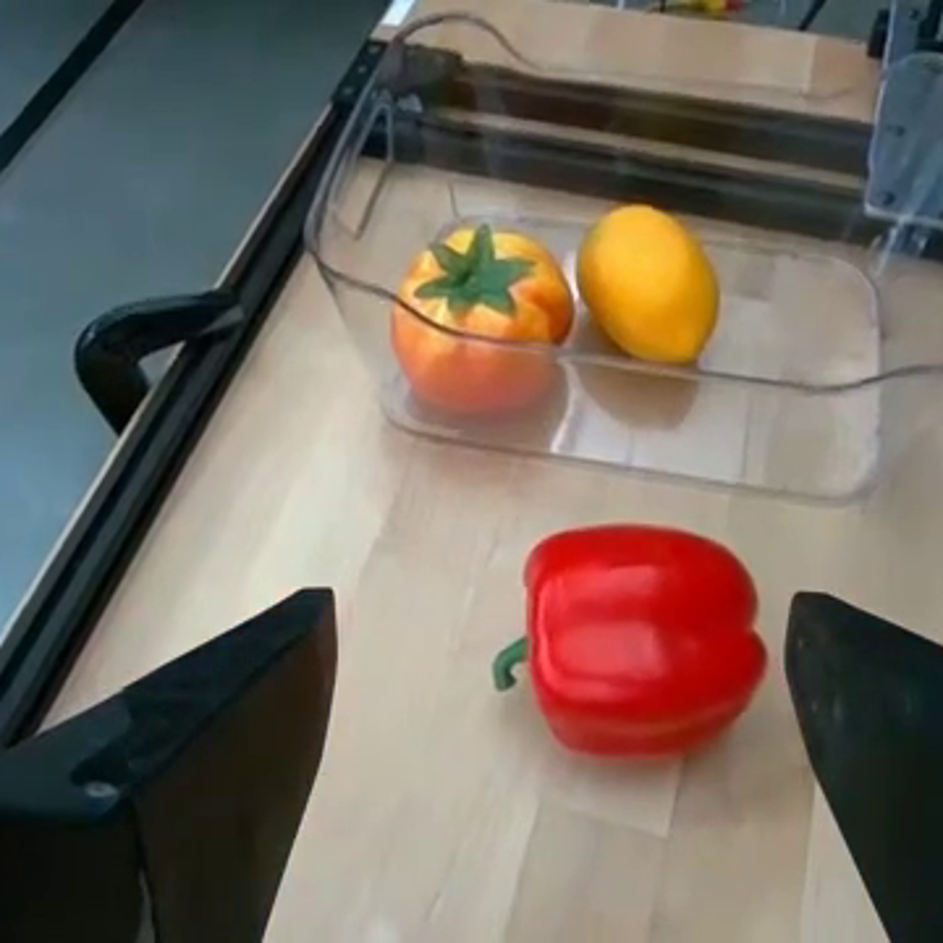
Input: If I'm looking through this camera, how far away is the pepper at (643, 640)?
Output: 26.4 cm.
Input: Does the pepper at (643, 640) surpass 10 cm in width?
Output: No.
